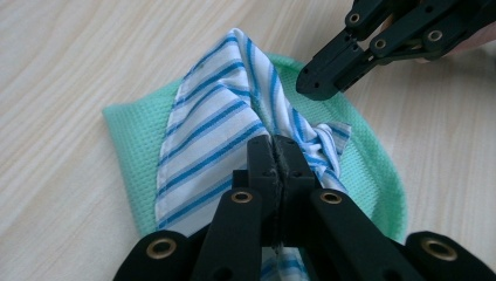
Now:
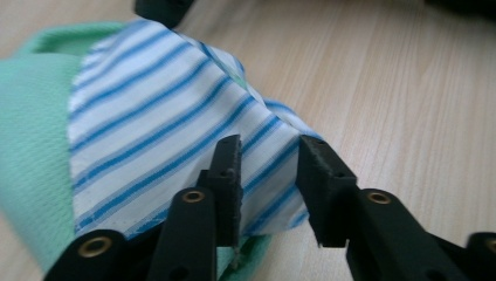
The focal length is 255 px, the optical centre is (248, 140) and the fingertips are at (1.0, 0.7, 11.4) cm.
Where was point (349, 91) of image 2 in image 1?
[388, 151]
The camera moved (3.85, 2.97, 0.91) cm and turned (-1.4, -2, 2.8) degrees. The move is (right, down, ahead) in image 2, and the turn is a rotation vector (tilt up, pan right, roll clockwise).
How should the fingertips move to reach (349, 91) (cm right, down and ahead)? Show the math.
Match in image 1: (388, 151)
Lens distortion: small
Corrected for the turn = (388, 151) rotated by (1.4, 2, -2.8) degrees = (400, 138)
Disparity in x = 400 - 349 = 51 px
Pixels from centre = 400 - 248 = 152 px
Depth = (focal length * move right - pixels from centre * move ahead) / disparity = (255 * 3.85 - 152 * 0.91) / 51 = (981.75 - 138.32) / 51 = 843.43 / 51 = 16.5 cm
Right of the camera = (x - centre x) * depth / focal length = (349 - 248) * 16.5 / 255 = 6.5 cm
Down from the camera = (y - centre y) * depth / focal length = (91 - 140) * 16.5 / 255 = -3.2 cm
Offset = (right, down, depth) - fingertips = (6.5, -3.2, 16.5) - (1.0, 0.7, 11.4) = (5.5, -3.9, 5.1) cm
Would the fingertips close on that exact spot? no
